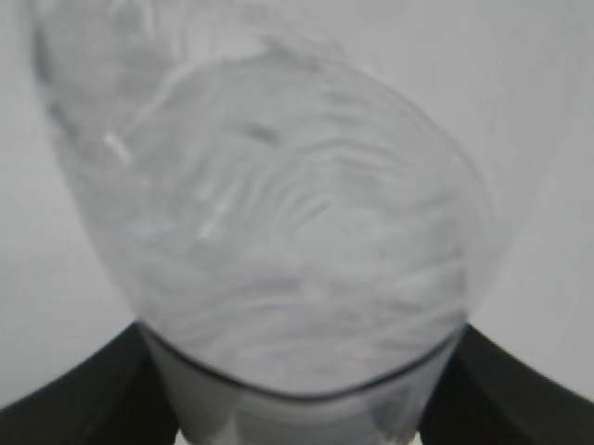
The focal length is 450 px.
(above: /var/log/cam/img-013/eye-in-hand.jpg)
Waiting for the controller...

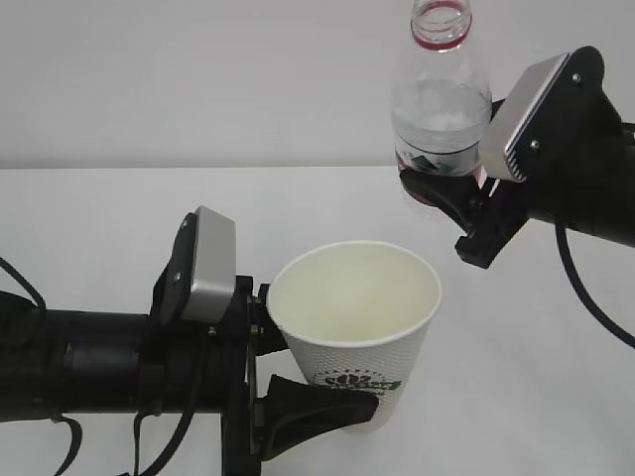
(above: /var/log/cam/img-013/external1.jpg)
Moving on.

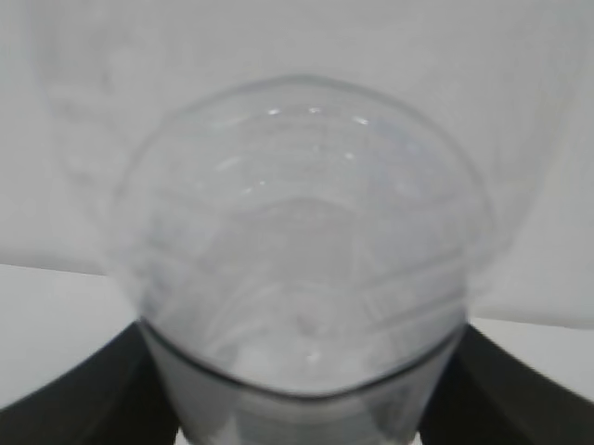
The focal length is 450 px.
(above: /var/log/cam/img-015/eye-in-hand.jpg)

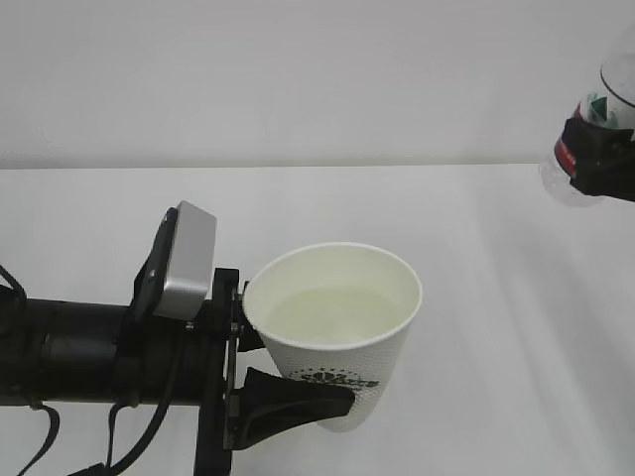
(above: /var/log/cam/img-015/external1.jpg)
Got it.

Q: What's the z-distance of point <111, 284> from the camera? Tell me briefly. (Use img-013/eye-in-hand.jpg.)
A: In camera coordinates, point <111, 284> has a depth of 14.3 inches.
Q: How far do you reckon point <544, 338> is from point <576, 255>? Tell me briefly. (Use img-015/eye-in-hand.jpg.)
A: The 3D distance between point <544, 338> and point <576, 255> comes to 3.1 inches.
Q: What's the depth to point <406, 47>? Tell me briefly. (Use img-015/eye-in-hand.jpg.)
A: Point <406, 47> sits 12.6 inches from the camera.
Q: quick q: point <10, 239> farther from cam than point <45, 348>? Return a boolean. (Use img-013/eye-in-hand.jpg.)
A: true
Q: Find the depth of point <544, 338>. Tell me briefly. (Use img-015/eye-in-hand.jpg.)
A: The distance between the lens and point <544, 338> is 15.8 inches.
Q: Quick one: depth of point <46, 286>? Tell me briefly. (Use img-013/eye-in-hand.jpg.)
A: Point <46, 286> has a depth from the camera of 13.2 inches.
